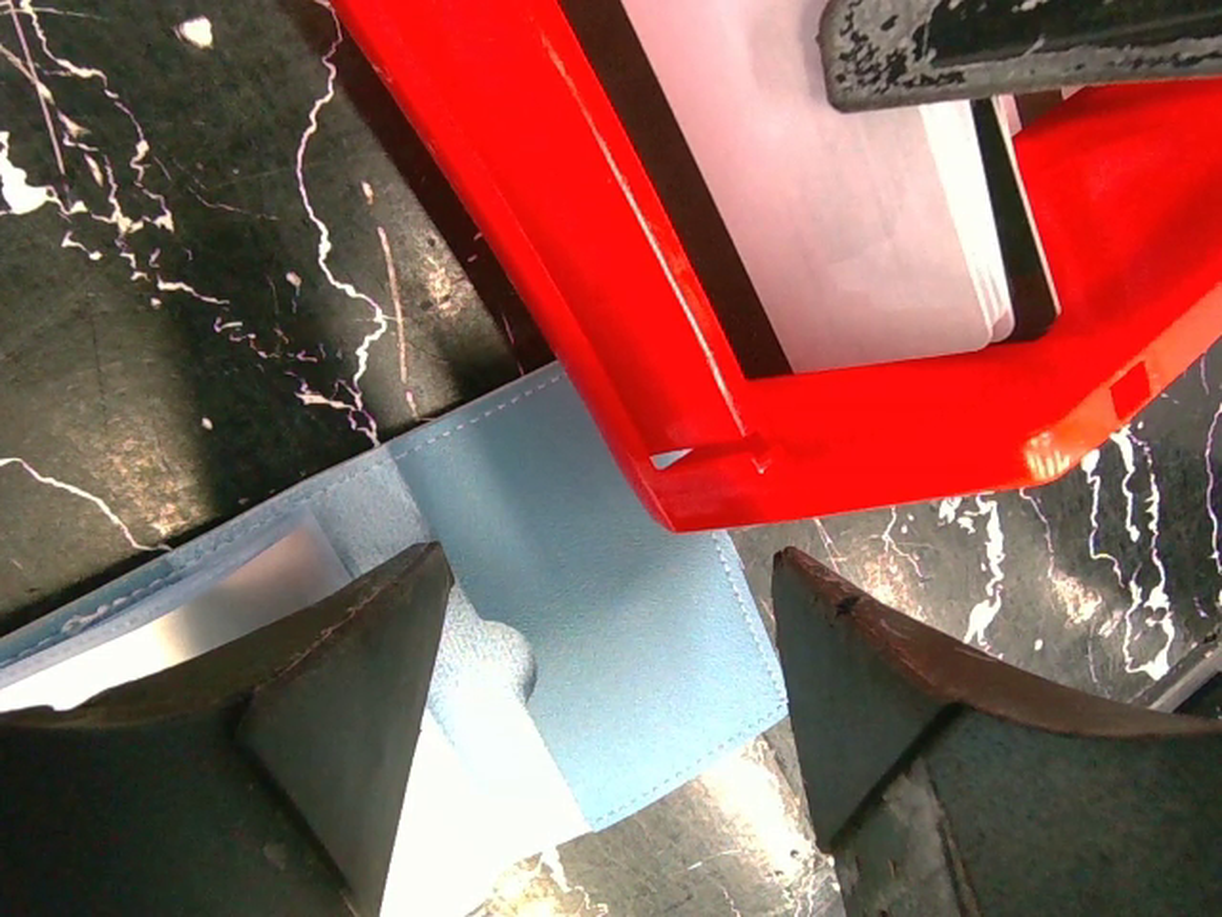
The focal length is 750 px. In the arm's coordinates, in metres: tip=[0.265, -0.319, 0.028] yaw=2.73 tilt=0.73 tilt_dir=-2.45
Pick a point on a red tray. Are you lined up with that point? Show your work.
Red tray: pixel (493, 81)
Spot straight below the gripper: (584, 543)
Gap right in the picture ≈ -0.027 m
Gap up in the picture ≈ 0.079 m
Picture right, in the arm's axes = (cos(yaw), sin(yaw)) = (cos(2.73), sin(2.73)) = (-0.916, 0.400)
Picture up, in the arm's axes = (-sin(yaw), cos(yaw)) = (-0.400, -0.916)
Move = gap right · picture right + gap up · picture up = -0.027 · (-0.916, 0.400) + 0.079 · (-0.400, -0.916) = (-0.007, -0.083) m
Target = tip + move = (0.265, -0.319) + (-0.007, -0.083) = (0.258, -0.402) m
Distance to move = √((-0.007)² + (-0.083)²) = 0.083 m
Lined up (within 0.02 m)? 0.083 ≥ 0.02, so no
